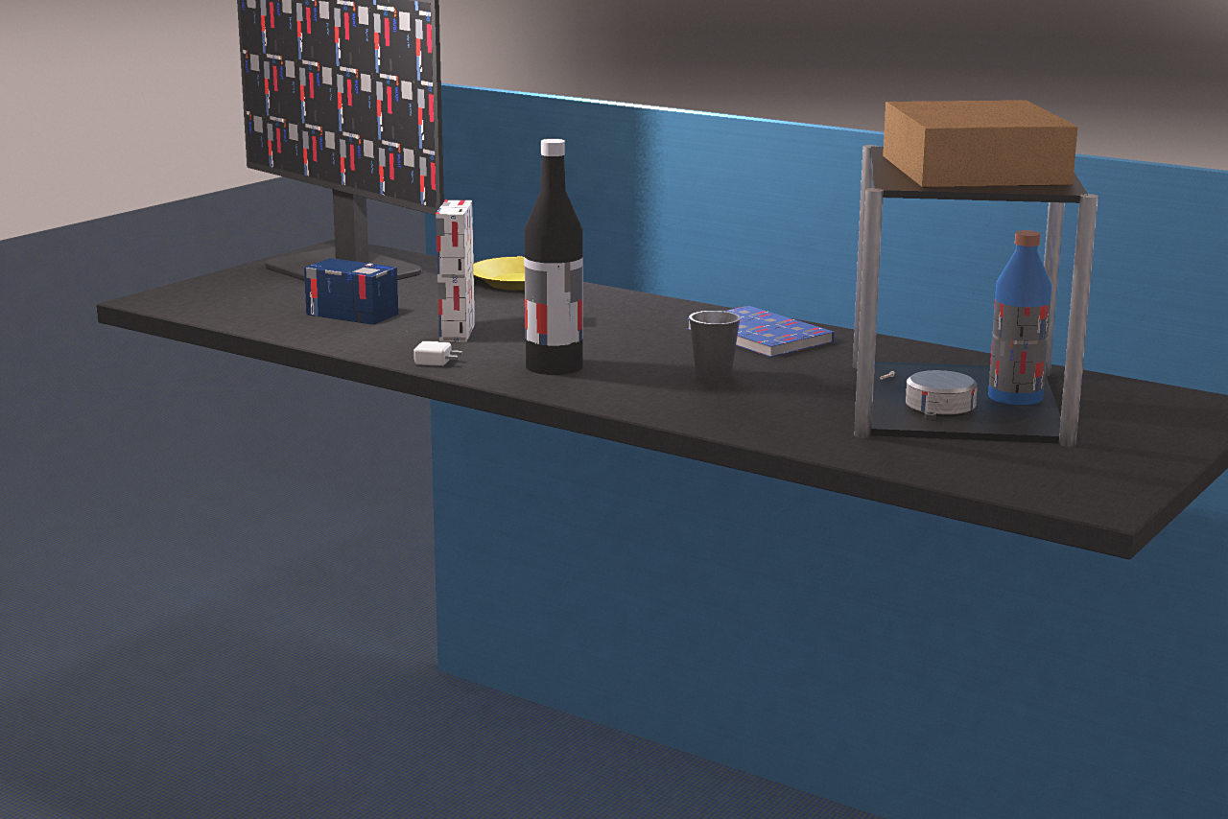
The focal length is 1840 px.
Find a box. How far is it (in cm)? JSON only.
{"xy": [455, 270], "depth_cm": 252.2}
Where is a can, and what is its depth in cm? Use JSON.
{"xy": [941, 392], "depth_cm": 221.4}
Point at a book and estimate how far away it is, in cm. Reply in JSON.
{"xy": [776, 333], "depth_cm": 254.7}
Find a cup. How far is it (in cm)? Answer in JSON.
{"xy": [714, 343], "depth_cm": 236.6}
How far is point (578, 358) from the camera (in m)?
2.422
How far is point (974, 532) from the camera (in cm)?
288.0
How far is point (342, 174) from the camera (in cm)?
287.3
